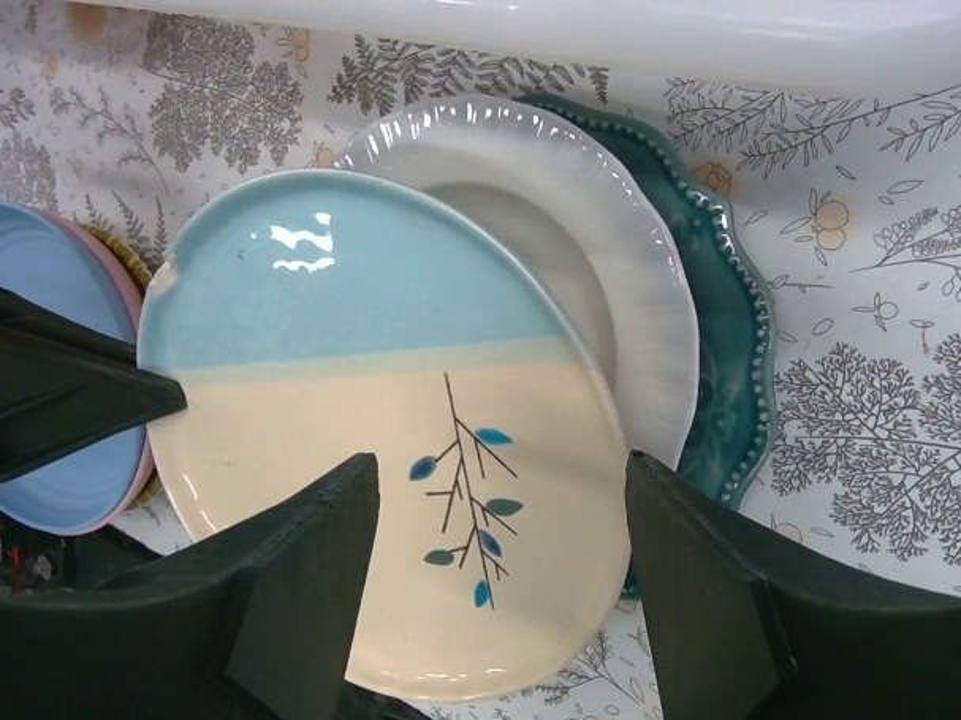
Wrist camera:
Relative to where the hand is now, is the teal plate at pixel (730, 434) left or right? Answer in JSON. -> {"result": "right"}
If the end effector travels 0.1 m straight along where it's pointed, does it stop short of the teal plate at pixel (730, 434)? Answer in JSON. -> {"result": false}
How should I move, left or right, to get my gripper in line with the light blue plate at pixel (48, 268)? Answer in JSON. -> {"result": "left"}
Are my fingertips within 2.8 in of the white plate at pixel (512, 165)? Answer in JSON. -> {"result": false}
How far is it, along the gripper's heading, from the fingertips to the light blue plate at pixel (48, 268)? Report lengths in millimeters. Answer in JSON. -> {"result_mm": 209}
